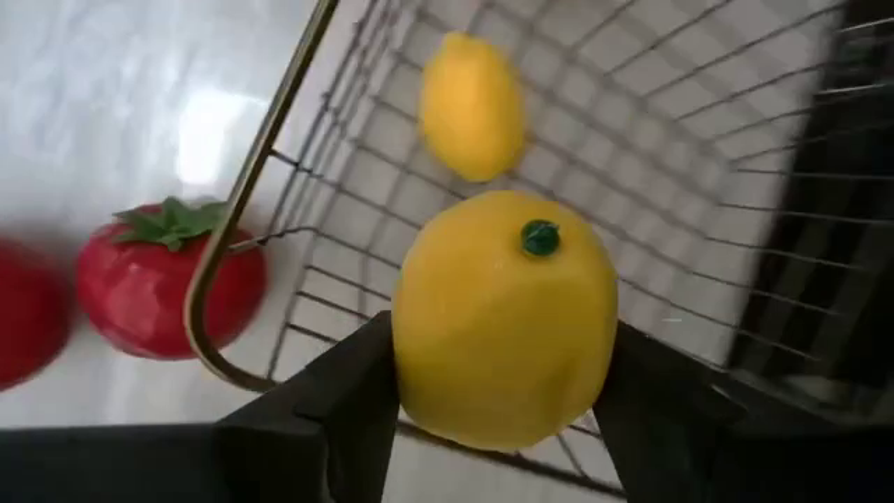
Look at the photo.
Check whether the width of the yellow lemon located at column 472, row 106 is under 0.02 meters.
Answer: No.
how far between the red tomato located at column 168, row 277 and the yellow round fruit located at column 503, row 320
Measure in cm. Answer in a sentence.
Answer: The red tomato located at column 168, row 277 and the yellow round fruit located at column 503, row 320 sit about 14.6 centimeters from each other.
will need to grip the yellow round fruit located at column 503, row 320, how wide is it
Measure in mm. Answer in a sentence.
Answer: Edge to edge, the yellow round fruit located at column 503, row 320 spans 41 millimeters.
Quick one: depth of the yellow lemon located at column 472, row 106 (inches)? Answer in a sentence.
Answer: Along the camera's viewing axis, the yellow lemon located at column 472, row 106 is 7.8 inches out.
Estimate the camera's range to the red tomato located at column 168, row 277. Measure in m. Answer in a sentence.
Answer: From the viewpoint of this photo, the red tomato located at column 168, row 277 is 0.167 meters away.
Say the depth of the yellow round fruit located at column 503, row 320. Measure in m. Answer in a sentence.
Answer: The distance between the lens and the yellow round fruit located at column 503, row 320 is 0.076 meters.
